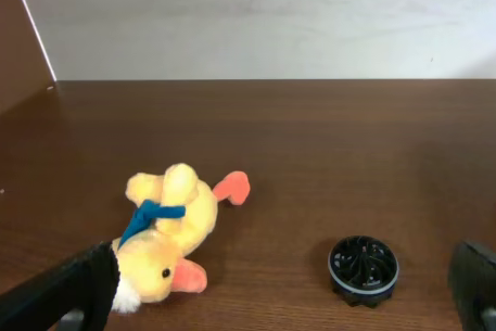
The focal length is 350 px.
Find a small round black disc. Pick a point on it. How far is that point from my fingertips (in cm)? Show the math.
Where the fingertips would meet: pixel (282, 261), depth: about 9.5 cm
Small round black disc: pixel (364, 268), depth: about 26.2 cm
Forward = object depth - fingertip depth = 26.2 - 9.5 = 16.7 cm
Right of the fingertips: about 5.9 cm
Down from the fingertips: about 6.5 cm
Distance = sqrt(forward^2 + right^2 + down^2) = sqrt(16.7^2 + 5.9^2 + 6.5^2) = 18.9 cm
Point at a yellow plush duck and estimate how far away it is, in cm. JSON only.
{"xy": [168, 233], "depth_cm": 26.9}
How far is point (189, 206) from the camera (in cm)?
28.2
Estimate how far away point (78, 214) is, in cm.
36.2
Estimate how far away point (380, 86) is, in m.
0.587
